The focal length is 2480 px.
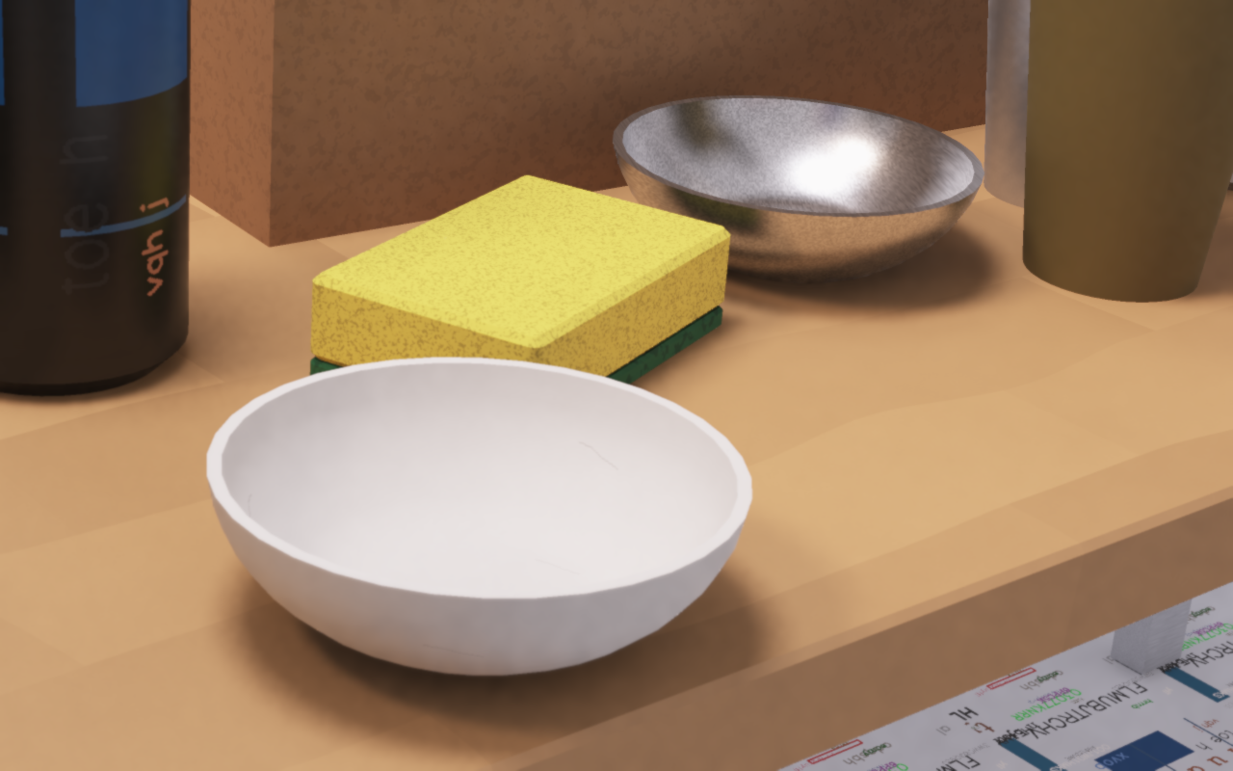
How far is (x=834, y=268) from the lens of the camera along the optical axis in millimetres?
709

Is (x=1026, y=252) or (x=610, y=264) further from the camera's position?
(x=1026, y=252)

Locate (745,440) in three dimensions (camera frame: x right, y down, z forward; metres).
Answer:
(0.032, 0.014, 0.627)

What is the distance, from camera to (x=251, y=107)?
0.717 m

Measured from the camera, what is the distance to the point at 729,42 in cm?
80.2

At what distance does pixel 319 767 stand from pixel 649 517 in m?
0.110

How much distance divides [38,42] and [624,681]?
206mm

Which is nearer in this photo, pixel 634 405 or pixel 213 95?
pixel 634 405

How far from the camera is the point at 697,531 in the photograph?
53.8 centimetres

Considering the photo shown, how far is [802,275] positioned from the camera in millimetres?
713

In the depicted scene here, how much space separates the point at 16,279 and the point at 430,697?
0.170 metres

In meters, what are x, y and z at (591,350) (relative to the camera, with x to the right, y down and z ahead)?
(-0.006, -0.009, 0.627)

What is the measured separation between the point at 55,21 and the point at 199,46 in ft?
0.533

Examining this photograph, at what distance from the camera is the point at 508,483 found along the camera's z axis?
1.869 feet

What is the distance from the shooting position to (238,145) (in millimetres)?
729

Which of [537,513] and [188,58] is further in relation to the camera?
[188,58]

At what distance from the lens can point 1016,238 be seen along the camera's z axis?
78.1 centimetres
